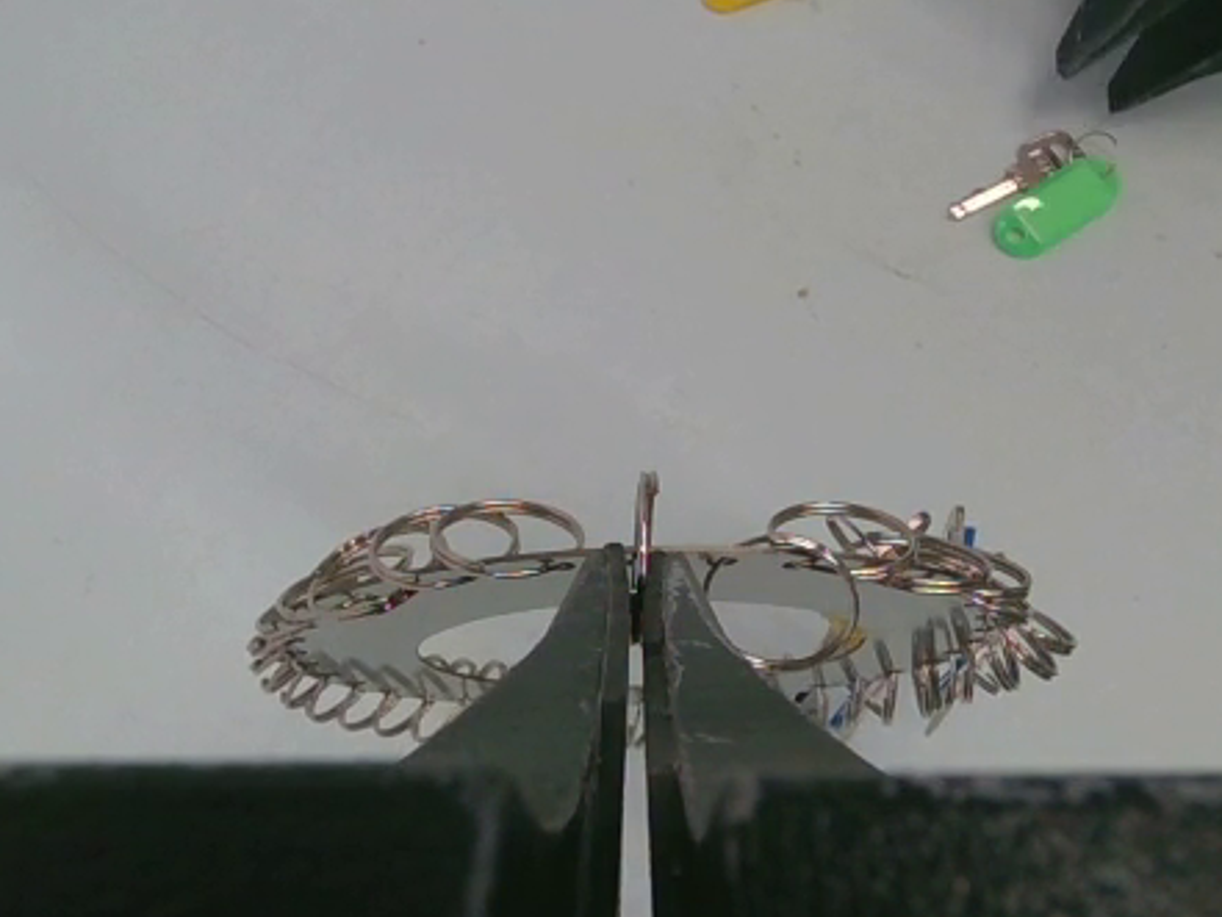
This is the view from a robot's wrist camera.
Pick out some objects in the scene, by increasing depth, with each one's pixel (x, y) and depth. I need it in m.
1. green key tag: [1073, 198], 0.390 m
2. silver key: [1040, 159], 0.401 m

